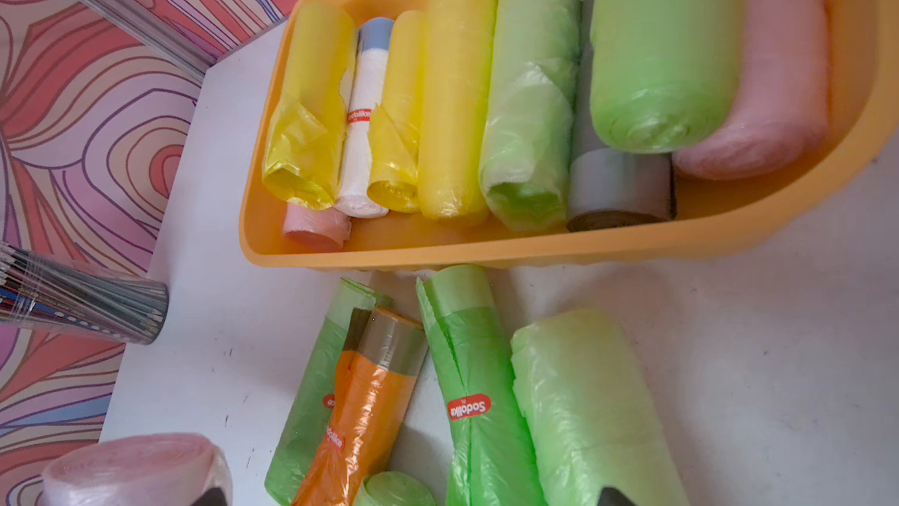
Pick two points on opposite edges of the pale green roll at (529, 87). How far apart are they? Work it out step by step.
True size ~ 4.4 cm
Opposite edges: (491, 84), (575, 91)
Apparent size = sqrt((575 - 491)**2 + (91 - 84)**2) = 84 px
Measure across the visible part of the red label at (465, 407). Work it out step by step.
True size ~ 2.3 cm
Opposite edges: (449, 411), (491, 401)
Apparent size = sqrt((491 - 449)**2 + (411 - 401)**2) = 43 px
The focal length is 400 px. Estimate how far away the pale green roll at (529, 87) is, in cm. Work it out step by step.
Distance = focal length * true size / apparent size = 400 * 4.4 / 84 = 21.0 cm
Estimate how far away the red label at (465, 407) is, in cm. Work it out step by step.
Distance = focal length * true size / apparent size = 400 * 2.3 / 43 = 21.4 cm
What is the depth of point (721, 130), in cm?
15.9
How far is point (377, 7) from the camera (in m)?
0.354
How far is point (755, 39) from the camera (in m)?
0.156
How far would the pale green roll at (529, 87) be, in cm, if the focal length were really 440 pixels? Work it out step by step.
Distance = focal length * true size / apparent size = 440 * 4.4 / 84 = 23.0 cm
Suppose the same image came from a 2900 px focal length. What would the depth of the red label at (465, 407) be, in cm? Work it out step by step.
Distance = focal length * true size / apparent size = 2900 * 2.3 / 43 = 155.1 cm
